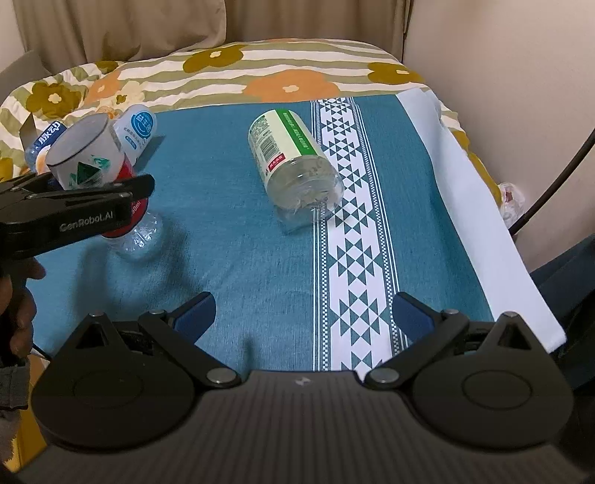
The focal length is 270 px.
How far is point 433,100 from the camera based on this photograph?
1.065 feet

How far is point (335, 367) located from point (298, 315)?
4.8 cm

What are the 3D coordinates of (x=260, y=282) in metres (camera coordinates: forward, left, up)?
(0.215, 0.032, -0.042)

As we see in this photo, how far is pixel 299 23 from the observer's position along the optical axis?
1112mm

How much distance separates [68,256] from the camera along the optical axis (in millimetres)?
226

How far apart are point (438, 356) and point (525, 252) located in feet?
2.504

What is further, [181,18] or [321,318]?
[181,18]

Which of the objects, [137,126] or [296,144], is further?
[137,126]

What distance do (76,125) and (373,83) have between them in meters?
0.833

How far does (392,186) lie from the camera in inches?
10.79

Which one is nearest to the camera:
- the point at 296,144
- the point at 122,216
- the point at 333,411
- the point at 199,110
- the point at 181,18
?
the point at 333,411

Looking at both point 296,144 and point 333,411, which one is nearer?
point 333,411

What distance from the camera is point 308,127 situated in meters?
0.336

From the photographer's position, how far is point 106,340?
0.210ft

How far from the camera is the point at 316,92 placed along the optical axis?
0.745 m

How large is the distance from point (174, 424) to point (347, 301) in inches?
6.99

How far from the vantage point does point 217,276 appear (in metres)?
0.218

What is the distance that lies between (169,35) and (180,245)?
139.9cm

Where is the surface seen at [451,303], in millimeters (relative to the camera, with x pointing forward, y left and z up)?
(195, -121, -60)

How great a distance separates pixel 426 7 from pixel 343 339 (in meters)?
1.300

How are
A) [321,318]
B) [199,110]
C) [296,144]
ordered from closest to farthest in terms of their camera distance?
[321,318] → [296,144] → [199,110]

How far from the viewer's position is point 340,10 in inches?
41.53

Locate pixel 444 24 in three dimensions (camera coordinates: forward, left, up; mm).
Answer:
(731, -547, 777)
